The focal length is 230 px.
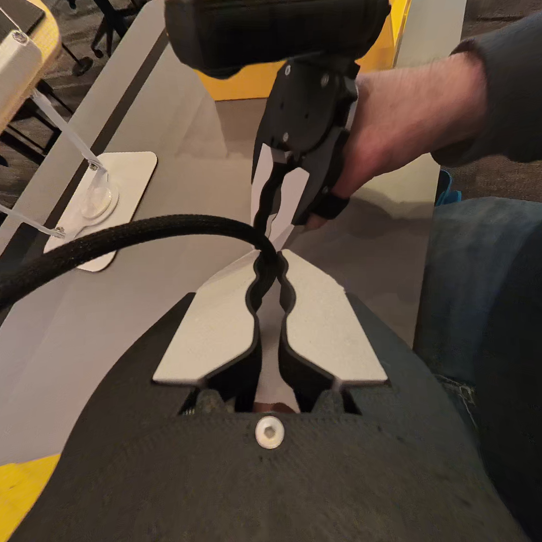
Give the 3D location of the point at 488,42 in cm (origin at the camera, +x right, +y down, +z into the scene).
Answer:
(12.9, -13.6, 13.7)

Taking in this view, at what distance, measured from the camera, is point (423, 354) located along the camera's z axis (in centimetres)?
23.5

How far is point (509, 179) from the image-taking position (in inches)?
34.50

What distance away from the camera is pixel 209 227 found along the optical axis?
9.3 cm

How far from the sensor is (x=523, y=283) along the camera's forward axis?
0.673 feet

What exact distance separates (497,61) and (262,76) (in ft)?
0.97

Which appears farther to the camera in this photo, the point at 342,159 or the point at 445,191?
the point at 445,191

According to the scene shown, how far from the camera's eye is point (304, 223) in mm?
191

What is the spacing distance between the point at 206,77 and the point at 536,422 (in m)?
0.54

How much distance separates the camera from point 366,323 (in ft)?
0.26

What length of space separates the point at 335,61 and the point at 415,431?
0.18 meters

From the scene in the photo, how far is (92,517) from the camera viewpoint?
0.04 meters

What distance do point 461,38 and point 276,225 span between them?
68.58 inches

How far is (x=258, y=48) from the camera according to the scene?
0.11 metres

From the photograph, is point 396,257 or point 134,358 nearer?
point 134,358

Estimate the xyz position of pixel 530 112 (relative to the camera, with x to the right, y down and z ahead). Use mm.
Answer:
(162, -98, 144)

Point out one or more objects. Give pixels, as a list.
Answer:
- braided cable (121, 235)

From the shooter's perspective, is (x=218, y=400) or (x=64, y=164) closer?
(x=218, y=400)
